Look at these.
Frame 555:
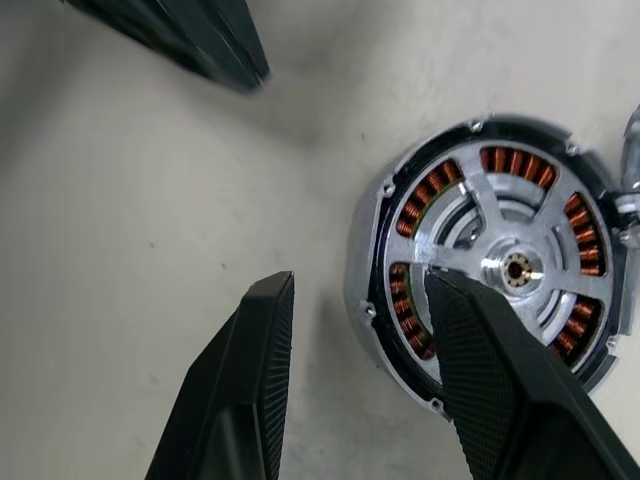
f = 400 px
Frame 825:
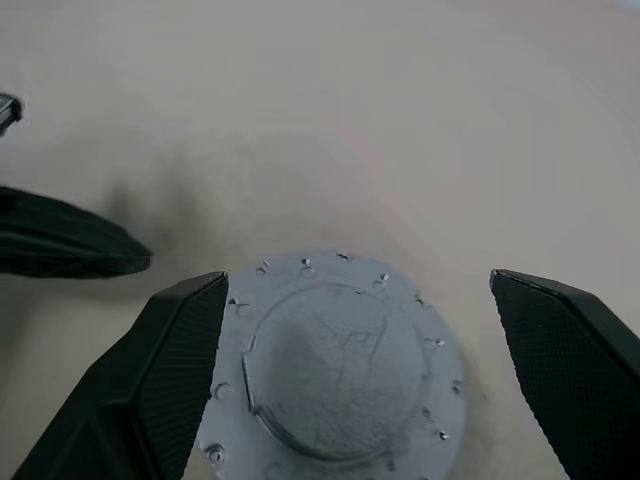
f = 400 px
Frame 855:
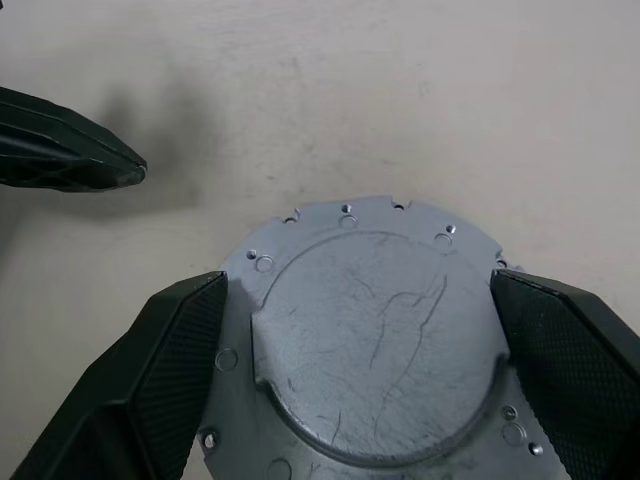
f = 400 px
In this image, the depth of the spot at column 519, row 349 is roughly 8.5 centimeters.
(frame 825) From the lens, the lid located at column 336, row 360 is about 11.6 centimeters away.
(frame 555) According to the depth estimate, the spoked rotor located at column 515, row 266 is 12.2 centimeters from the camera.
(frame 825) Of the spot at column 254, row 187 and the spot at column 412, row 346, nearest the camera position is the spot at column 412, row 346.
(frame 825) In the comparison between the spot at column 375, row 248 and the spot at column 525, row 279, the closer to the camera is the spot at column 525, row 279.
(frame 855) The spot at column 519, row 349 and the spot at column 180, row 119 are 18.2 centimeters apart.
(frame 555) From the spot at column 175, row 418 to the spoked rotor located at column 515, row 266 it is 10.6 centimeters.
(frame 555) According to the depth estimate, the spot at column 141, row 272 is 12.1 centimeters from the camera.
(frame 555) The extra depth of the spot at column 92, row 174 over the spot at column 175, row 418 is 5.9 centimeters.
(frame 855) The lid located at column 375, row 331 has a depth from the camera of 9.0 centimeters.
